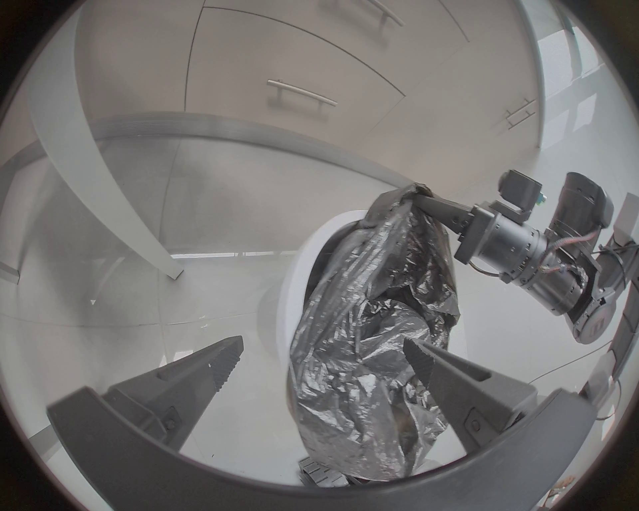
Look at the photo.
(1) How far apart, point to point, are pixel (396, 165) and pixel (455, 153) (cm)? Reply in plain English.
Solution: Measured in 3D, the distance from pixel (396, 165) to pixel (455, 153) is 26.2 centimeters.
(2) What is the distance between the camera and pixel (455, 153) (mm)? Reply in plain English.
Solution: From the viewpoint of this photo, pixel (455, 153) is 502 millimeters away.
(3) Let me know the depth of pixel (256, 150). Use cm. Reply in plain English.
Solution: The distance between the lens and pixel (256, 150) is 43.9 centimeters.
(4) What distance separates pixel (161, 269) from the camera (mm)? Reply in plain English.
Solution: From the lens, pixel (161, 269) is about 193 millimeters away.
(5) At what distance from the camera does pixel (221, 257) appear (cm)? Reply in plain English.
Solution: In camera coordinates, pixel (221, 257) has a depth of 31.7 centimeters.
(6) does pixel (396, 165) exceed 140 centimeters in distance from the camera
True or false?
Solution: false
